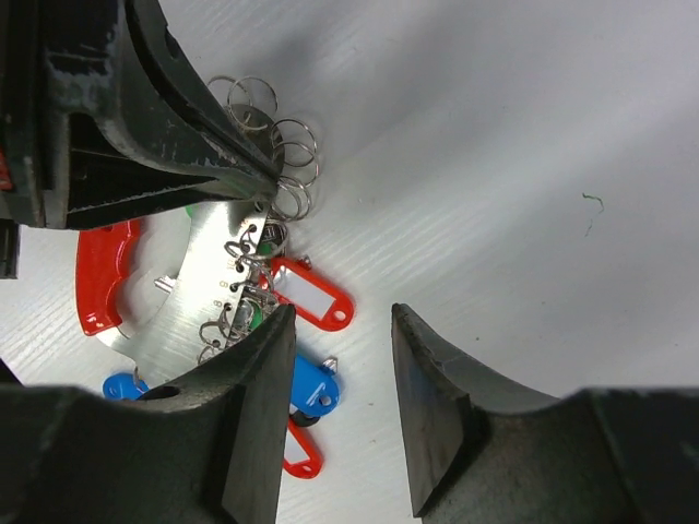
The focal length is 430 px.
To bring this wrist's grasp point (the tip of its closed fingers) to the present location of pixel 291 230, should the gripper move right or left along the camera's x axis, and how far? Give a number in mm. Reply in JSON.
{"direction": "left", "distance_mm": 25}

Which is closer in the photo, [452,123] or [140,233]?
[452,123]

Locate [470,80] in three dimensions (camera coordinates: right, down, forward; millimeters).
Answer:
(49, -74, 172)

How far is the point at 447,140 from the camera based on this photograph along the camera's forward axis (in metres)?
0.178

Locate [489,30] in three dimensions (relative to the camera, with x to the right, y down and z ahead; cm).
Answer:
(5.5, -9.2, 16.7)

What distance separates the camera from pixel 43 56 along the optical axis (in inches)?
2.72

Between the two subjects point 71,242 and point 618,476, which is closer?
point 618,476

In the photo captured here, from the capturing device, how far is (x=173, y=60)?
109mm

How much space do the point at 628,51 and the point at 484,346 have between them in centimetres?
13.1

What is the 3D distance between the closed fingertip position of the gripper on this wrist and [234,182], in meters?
0.061

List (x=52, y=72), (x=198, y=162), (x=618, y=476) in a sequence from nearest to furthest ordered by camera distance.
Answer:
(x=618, y=476) < (x=52, y=72) < (x=198, y=162)

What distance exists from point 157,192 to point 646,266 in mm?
193

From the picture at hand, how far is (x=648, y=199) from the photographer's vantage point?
170 millimetres

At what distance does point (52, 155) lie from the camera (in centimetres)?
8.7

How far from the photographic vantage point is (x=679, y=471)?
30mm

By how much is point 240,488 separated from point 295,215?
13.9cm

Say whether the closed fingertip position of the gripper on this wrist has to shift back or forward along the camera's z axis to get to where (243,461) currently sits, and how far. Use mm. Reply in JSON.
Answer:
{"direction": "back", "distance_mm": 78}

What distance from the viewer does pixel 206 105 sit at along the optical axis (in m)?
0.128

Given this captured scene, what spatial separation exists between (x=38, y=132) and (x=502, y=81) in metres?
0.158

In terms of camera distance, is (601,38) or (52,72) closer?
(52,72)

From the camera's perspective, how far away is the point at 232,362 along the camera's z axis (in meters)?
0.091

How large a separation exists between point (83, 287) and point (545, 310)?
221mm

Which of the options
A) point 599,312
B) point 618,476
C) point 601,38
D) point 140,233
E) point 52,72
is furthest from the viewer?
point 140,233

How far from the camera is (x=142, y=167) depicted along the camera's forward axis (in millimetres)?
136

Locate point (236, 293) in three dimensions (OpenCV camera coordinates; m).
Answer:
(-0.054, 0.014, 0.203)

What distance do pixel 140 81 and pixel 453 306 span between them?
15.0 cm

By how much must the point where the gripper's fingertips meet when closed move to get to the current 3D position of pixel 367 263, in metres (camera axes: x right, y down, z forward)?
(0.010, -0.017, 0.046)
